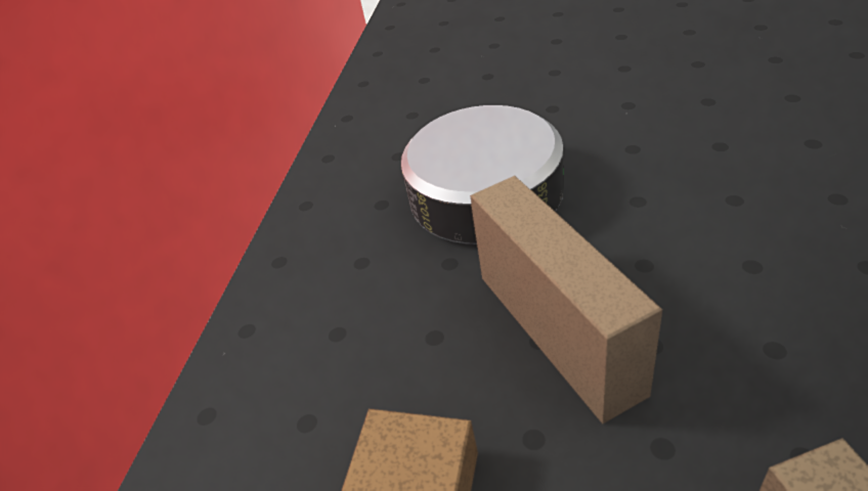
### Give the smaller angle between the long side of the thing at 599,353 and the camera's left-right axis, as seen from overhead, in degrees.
63

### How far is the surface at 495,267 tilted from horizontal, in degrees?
90

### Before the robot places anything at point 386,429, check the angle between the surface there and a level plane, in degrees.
0

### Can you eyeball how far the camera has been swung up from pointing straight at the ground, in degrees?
47

